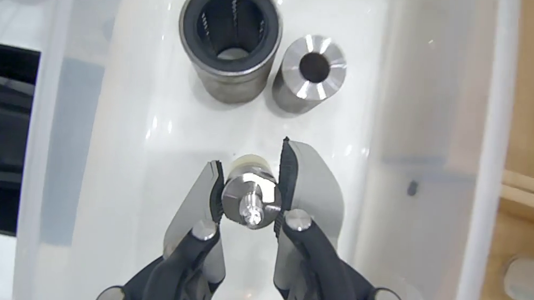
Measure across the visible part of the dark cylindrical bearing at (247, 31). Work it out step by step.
True span ~ 5.0 cm
Opposite edges: (191, 61), (279, 15)
Apparent span = sqrt((279 - 191)**2 + (61 - 15)**2) = 99 px
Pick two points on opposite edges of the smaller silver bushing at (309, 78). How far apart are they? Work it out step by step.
True span ~ 3.7 cm
Opposite edges: (290, 45), (323, 101)
Apparent span = sqrt((323 - 290)**2 + (101 - 45)**2) = 65 px
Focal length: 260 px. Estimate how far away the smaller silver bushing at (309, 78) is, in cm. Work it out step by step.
Distance from the camera = focal length * true span / apparent span = 260 * 3.7 / 65 = 14.8 cm
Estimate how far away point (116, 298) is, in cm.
7.1
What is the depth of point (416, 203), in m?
0.148
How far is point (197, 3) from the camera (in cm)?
12.7
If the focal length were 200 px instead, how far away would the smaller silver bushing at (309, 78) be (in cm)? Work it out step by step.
Distance from the camera = focal length * true span / apparent span = 200 * 3.7 / 65 = 11.4 cm
